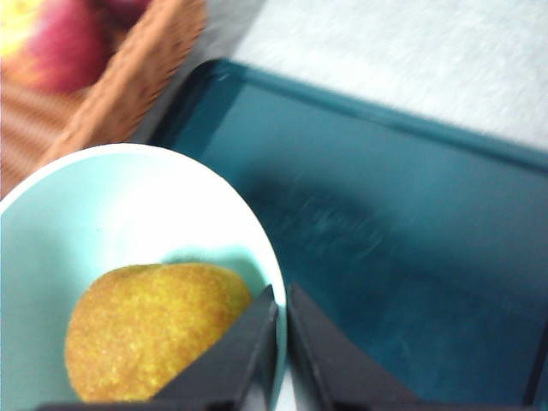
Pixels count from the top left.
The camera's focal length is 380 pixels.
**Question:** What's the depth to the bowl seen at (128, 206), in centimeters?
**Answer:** 15.8

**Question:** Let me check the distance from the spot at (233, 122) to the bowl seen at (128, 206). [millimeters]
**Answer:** 120

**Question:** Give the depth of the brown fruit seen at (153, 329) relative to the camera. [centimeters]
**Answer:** 11.9

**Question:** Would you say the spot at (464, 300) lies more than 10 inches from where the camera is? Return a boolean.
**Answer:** False

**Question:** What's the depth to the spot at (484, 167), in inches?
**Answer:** 8.5

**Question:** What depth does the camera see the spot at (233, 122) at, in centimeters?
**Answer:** 25.9

